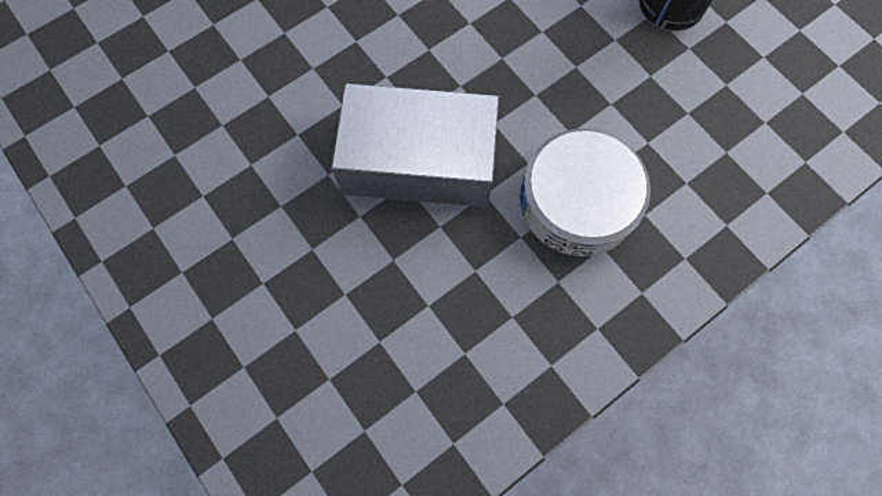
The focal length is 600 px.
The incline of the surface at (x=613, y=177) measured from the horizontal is 0 degrees.
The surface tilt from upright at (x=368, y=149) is 90 degrees.
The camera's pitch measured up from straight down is 17 degrees.
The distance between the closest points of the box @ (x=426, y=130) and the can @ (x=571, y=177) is 0.9 inches.
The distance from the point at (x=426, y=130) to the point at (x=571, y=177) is 4.0 inches.
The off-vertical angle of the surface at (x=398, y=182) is 0 degrees.
